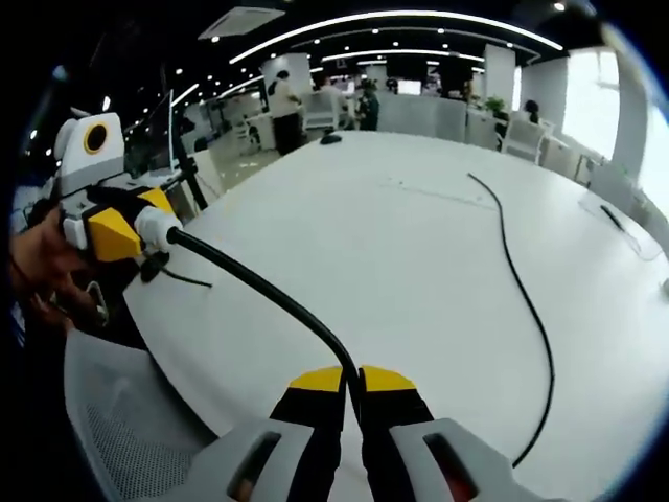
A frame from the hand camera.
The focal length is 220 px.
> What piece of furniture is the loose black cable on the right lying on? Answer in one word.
Table
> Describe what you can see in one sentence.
In a wide-angle view of an open office, my yellow-tipped gripper grasps a black cable whose other end is held by a second yellow and white gripper at the left, with another black cable lying on a white table.
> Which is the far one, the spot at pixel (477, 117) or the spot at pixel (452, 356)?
the spot at pixel (477, 117)
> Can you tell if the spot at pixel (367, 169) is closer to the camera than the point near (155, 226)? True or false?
false
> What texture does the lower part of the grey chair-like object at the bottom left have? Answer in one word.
Mesh
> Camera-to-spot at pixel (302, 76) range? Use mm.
3835 millimetres
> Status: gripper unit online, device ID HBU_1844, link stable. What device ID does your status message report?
HBU_1844
